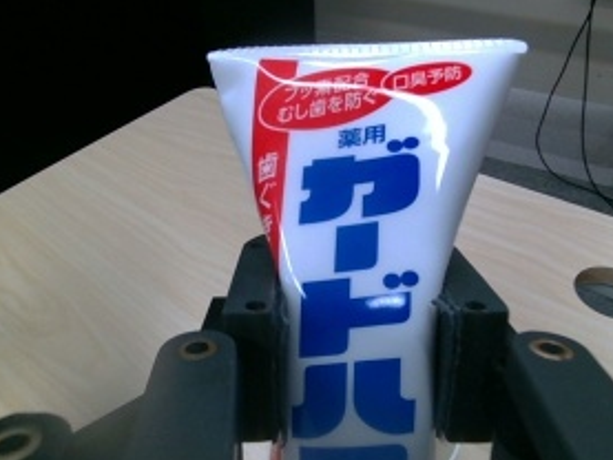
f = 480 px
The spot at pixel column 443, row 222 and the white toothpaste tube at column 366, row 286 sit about 1.7 cm from each other.
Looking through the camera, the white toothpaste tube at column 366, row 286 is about 8.1 cm away.
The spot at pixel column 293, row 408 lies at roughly 8.3 cm from the camera.
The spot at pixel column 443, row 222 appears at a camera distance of 8.0 cm.
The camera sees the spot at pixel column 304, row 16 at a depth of 156.1 cm.
